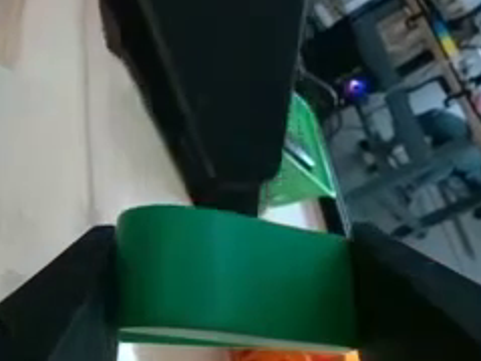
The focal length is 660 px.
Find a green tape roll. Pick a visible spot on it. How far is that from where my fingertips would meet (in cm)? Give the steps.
Where the fingertips would meet: pixel (245, 262), depth ~ 10.9 cm
Green tape roll: pixel (232, 281), depth ~ 8.9 cm
Forward = object depth - fingertip depth = 8.9 - 10.9 = -2.0 cm
Right of the fingertips ~ -0.4 cm
Down from the fingertips ~ -0.1 cm
Total distance = sqrt(forward**2 + right**2 + down**2) = sqrt((-2.0)**2 + (-0.4)**2 + (-0.1)**2) = 2.0 cm
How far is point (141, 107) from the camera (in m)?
0.491
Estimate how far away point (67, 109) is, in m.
0.413
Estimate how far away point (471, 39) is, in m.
3.834
